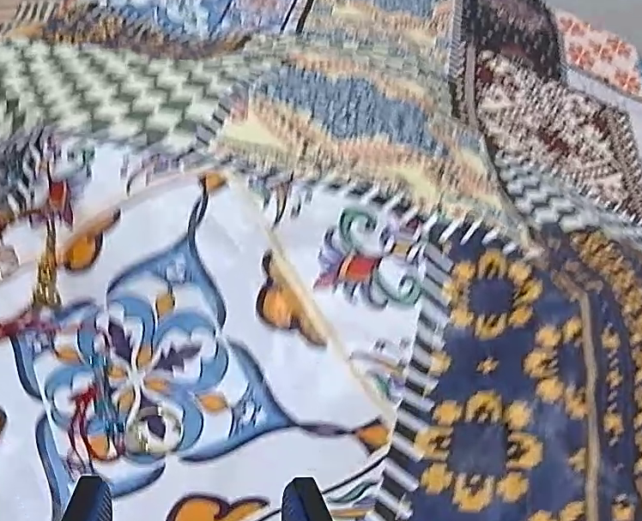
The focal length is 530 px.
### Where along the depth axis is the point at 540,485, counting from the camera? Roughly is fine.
~143 millimetres

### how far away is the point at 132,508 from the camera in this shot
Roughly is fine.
~149 millimetres

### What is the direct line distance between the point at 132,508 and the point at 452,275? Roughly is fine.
~153 millimetres

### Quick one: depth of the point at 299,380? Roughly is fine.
~187 millimetres

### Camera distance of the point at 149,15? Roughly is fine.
~498 millimetres

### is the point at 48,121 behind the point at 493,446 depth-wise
yes

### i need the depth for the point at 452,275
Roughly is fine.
~219 millimetres

